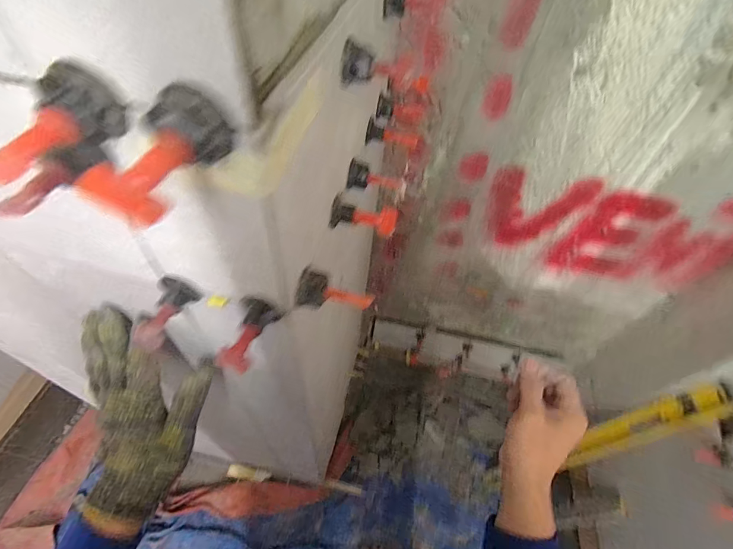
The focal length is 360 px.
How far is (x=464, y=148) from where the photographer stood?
2.140 feet

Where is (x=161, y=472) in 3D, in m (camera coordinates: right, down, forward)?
(-0.192, 0.186, 0.336)

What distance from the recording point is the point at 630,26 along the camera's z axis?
0.473 metres

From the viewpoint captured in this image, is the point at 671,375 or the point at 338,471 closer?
the point at 671,375

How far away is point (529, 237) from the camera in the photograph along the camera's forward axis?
79.4cm

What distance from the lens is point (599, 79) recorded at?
0.528 meters

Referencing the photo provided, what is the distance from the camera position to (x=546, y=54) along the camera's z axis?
20.36 inches

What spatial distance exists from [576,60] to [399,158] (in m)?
0.306

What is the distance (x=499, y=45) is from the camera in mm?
518

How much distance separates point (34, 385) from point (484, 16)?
62.35 inches

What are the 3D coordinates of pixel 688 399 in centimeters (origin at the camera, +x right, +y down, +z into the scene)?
(68.1, 26.5, 76.2)

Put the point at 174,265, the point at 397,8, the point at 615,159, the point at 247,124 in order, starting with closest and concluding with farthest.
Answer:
the point at 247,124 < the point at 174,265 < the point at 397,8 < the point at 615,159

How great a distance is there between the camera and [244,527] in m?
1.242

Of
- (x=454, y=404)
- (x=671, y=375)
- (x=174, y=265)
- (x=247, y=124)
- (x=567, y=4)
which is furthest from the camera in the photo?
(x=454, y=404)

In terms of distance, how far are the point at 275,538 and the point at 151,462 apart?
117.4 centimetres

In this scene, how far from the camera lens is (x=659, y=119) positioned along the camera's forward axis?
55.7cm

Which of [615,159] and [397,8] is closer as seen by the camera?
[397,8]

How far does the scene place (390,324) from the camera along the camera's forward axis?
48.04 inches

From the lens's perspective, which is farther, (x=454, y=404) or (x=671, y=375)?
(x=454, y=404)

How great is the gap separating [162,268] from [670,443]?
1.040 metres

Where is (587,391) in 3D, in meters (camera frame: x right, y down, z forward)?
(0.661, 0.350, 1.076)

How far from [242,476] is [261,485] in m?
0.333

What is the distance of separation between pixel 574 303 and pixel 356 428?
94.8cm
